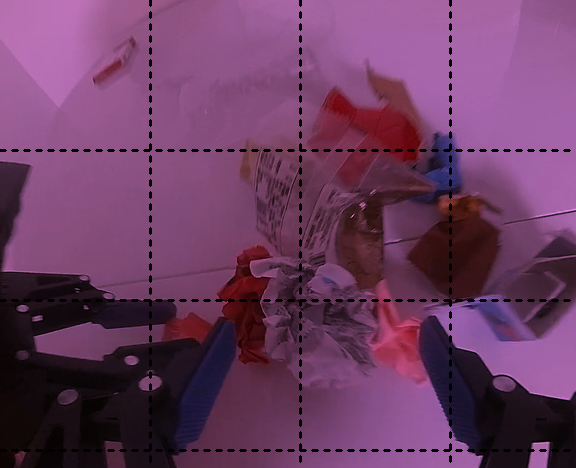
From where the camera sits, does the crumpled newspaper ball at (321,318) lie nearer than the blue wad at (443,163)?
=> yes
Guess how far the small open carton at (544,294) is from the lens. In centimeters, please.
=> 11.5cm
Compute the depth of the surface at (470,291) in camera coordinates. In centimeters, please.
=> 15.4cm
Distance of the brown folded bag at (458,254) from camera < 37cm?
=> yes
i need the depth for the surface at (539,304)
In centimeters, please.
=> 11.4cm
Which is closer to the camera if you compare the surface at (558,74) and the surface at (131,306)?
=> the surface at (131,306)
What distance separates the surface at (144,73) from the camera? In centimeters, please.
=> 44.4cm
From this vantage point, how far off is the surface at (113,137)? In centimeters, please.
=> 36.9cm
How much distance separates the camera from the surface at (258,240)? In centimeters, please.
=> 22.2cm
